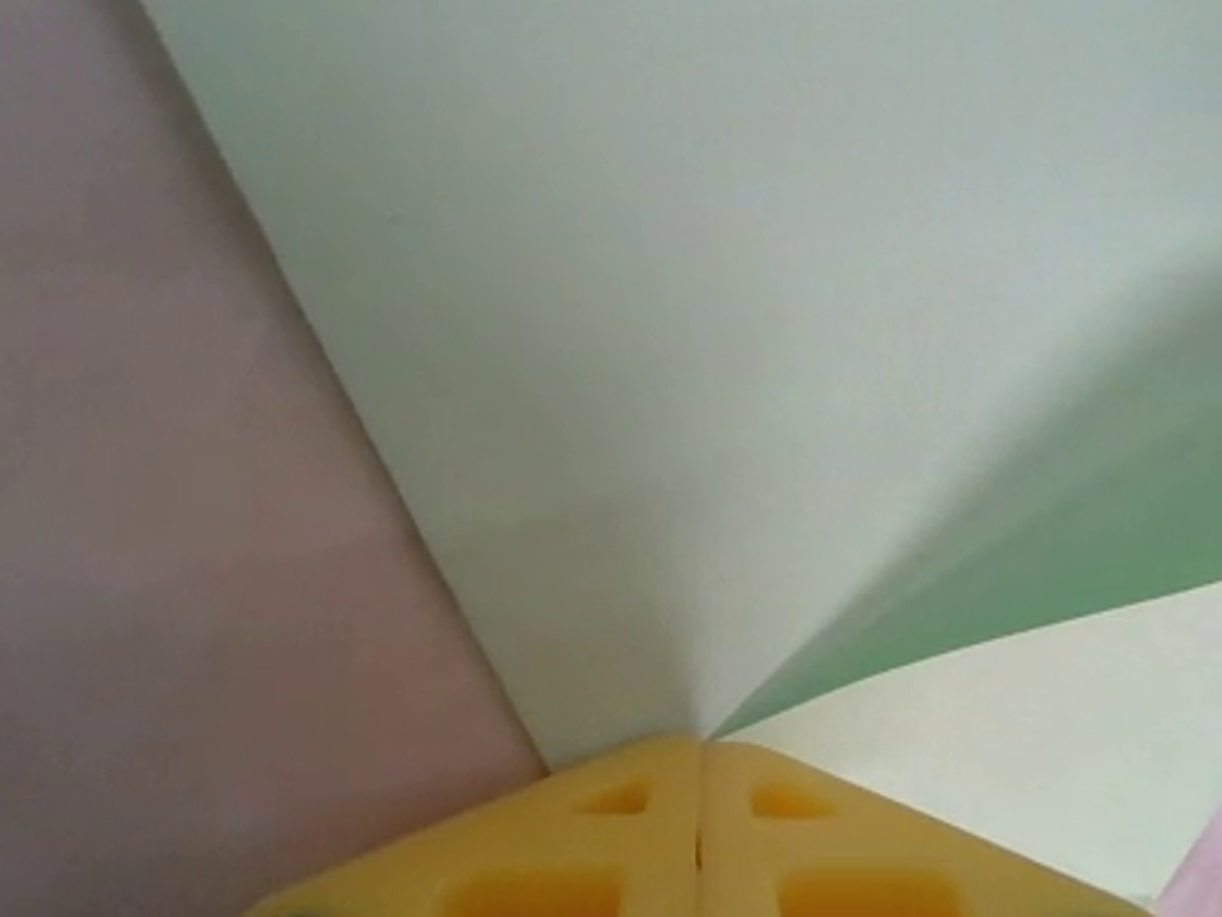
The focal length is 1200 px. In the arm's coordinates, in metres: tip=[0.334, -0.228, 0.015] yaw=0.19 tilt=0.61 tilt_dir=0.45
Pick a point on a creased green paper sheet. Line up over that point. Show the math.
Creased green paper sheet: pixel (778, 74)
Where the gripper would land: (690, 785)
Gap right in the image ~ 0.006 m
Gap up in the image ~ 0.055 m
Image right, in the arm's axes = (cos(yaw), sin(yaw)) = (cos(0.19), sin(0.19)) = (0.982, 0.189)
Image up, in the arm's axes = (-sin(yaw), cos(yaw)) = (-0.189, 0.982)
Move = gap right * image right + gap up * image up = 0.006 * (0.982, 0.189) + 0.055 * (-0.189, 0.982) = (-0.005, 0.055) m
New position = tip + move = (0.334, -0.228) + (-0.005, 0.055) = (0.329, -0.173) m
Length of the move = sqrt((-0.005)**2 + 0.055**2) = 0.055 m
Already lined up (within 0.02 m)? 0.055 >= 0.02, so no
